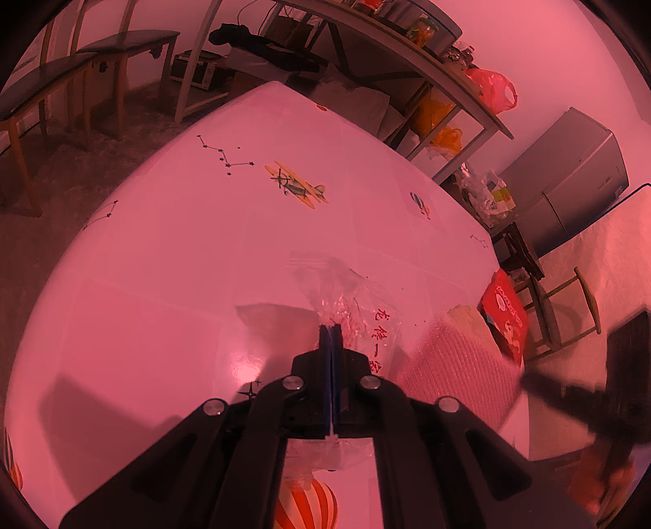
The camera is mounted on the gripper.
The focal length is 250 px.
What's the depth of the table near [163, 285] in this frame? I'd say 13.2 cm.
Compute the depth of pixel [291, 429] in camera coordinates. Around 6.7 cm.
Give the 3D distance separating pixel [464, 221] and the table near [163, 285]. Roughly 53.1 cm.
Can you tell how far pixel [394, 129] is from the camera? Around 121.1 cm.
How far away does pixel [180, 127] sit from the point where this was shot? That's 85.4 cm.
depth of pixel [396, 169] Around 40.9 cm.
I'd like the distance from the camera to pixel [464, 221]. Roughly 46.8 cm from the viewpoint.
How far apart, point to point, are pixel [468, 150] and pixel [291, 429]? My estimate is 94.6 cm.
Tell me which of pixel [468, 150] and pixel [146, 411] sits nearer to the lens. Pixel [146, 411] is nearer.
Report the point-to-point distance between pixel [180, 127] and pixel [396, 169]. Somewhere around 102.2 cm.
